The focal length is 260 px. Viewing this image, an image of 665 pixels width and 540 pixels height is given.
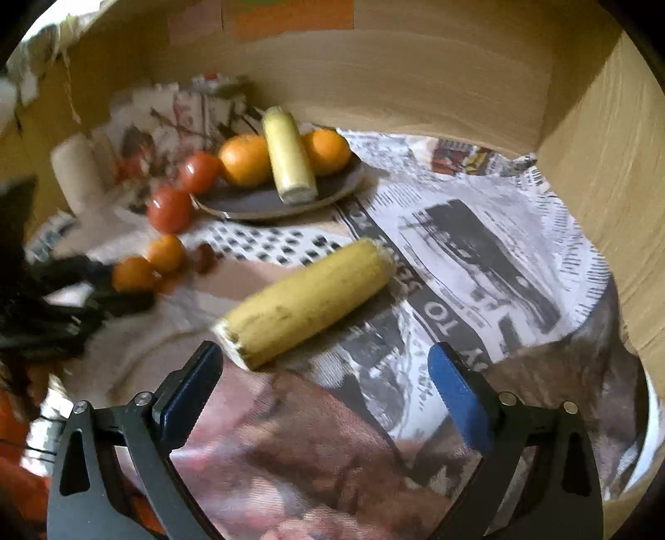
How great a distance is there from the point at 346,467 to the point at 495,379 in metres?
0.10

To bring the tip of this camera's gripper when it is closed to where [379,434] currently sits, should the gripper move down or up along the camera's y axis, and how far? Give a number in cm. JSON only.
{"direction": "down", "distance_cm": 3.7}

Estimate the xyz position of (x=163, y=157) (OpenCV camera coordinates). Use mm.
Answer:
(-278, -202, 342)

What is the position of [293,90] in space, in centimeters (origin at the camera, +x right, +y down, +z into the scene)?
(-5.5, -31.5, 35.4)

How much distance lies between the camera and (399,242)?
0.21 meters

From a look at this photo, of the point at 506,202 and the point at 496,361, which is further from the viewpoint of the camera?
the point at 506,202

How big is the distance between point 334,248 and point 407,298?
73mm

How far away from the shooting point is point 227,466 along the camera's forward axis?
3.61 inches

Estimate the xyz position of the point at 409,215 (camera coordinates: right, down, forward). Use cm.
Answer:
(8.3, -5.8, 23.9)

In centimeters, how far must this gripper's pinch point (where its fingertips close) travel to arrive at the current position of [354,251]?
5.7

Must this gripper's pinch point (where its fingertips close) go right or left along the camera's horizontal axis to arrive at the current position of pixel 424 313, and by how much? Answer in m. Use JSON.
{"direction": "right", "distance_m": 0.062}

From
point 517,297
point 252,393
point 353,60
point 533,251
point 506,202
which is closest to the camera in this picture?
point 252,393

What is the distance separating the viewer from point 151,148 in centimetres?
32.9

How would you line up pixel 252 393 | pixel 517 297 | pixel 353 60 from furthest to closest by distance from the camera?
pixel 353 60 → pixel 517 297 → pixel 252 393

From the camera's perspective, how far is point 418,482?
8.1 centimetres

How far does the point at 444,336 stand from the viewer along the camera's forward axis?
139 millimetres

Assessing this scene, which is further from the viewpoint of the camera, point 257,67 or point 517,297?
point 257,67

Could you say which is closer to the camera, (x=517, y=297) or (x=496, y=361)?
(x=496, y=361)

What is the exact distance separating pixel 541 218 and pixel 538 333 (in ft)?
0.70

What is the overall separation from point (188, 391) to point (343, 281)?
95mm

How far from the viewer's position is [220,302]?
170 mm

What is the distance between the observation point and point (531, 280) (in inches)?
7.01

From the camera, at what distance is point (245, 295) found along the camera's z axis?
0.17m

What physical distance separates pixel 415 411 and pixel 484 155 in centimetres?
40.3

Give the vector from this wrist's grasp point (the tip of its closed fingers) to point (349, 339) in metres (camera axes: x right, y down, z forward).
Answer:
(0.013, 0.001, 0.017)

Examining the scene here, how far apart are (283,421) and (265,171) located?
0.769 ft

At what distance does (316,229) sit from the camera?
0.726 feet
